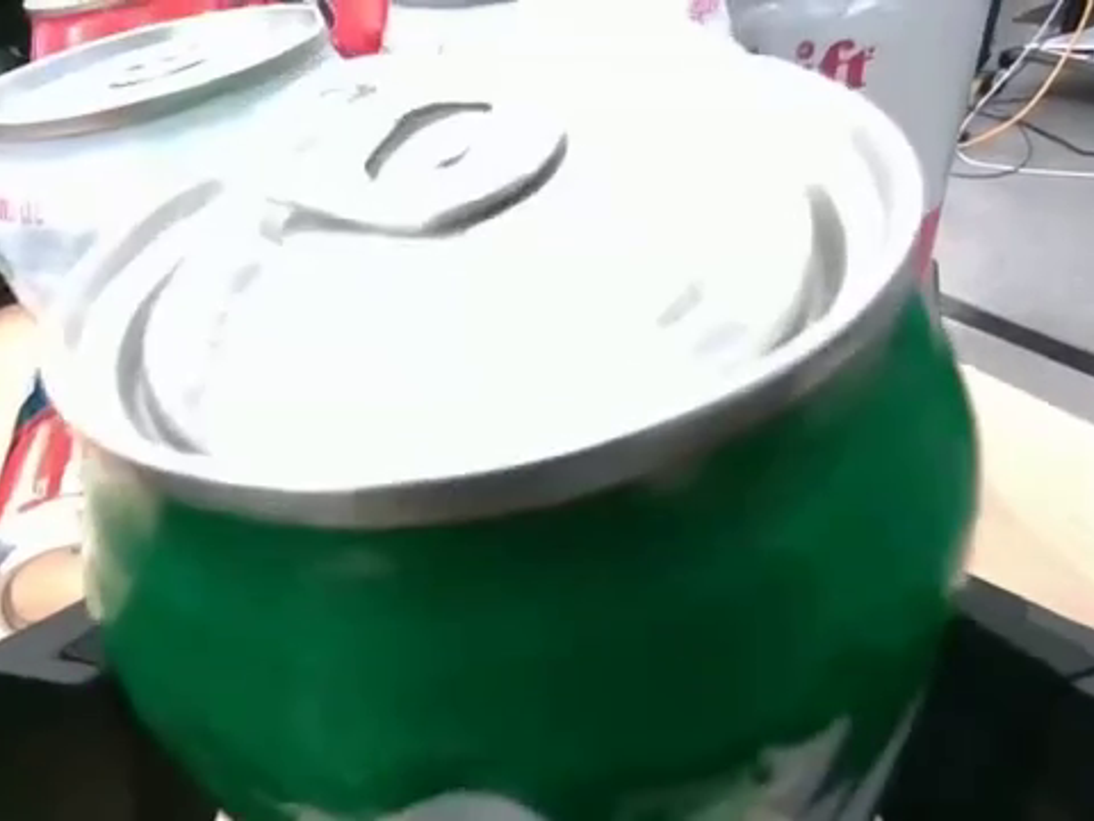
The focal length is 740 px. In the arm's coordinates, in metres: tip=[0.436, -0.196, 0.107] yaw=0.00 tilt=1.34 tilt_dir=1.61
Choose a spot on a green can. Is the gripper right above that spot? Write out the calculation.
Green can: pixel (534, 573)
Where the gripper would land: (543, 540)
Gap right in the image ≈ 0.001 m
Gap up in the image ≈ -0.044 m
Image right, in the arm's axes = (cos(yaw), sin(yaw)) = (cos(0.00), sin(0.00)) = (1.000, 0.000)
Image up, in the arm's axes = (-sin(yaw), cos(yaw)) = (0.000, 1.000)
Move = gap right × image right + gap up × image up = 0.001 × (1.000, 0.000) + (-0.044) × (0.000, 1.000) = (0.001, -0.044) m
New position = tip + move = (0.436, -0.196) + (0.001, -0.044) = (0.437, -0.240) m
Distance to move = √(0.001² + (-0.044)²) = 0.044 m
Lined up (within 0.02 m)? 0.044 ≥ 0.02, so no
